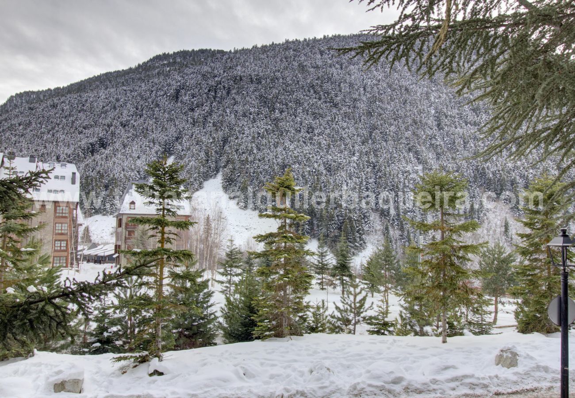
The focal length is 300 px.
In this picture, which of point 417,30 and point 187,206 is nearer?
point 417,30

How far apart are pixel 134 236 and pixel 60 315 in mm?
31696

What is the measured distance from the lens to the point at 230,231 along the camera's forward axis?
7444 centimetres

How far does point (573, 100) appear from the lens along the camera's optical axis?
354cm

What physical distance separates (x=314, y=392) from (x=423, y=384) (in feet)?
9.68

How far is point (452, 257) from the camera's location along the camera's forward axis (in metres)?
12.7

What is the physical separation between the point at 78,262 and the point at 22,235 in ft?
116

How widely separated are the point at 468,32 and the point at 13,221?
16190 millimetres

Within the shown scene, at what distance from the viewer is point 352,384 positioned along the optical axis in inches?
324

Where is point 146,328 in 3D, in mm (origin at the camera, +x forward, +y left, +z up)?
(10133, 4689, -4321)

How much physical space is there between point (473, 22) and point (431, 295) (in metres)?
10.5

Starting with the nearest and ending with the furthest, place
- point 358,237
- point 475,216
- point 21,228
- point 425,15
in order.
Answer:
point 425,15, point 21,228, point 358,237, point 475,216

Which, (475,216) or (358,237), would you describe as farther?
(475,216)

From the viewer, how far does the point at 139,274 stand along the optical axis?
150 inches

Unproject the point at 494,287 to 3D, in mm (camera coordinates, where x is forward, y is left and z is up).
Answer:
(28375, -19313, -8224)

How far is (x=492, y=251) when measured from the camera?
29672 millimetres

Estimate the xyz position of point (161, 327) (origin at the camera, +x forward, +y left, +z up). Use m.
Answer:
(13.11, 5.42, -5.53)

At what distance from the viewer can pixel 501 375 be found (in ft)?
27.9

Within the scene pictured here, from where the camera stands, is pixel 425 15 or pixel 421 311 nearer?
pixel 425 15

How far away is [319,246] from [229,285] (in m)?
12.4

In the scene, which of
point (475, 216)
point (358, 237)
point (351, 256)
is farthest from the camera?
point (475, 216)

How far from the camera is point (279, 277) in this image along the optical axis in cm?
1253

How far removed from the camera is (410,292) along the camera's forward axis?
40.6 ft
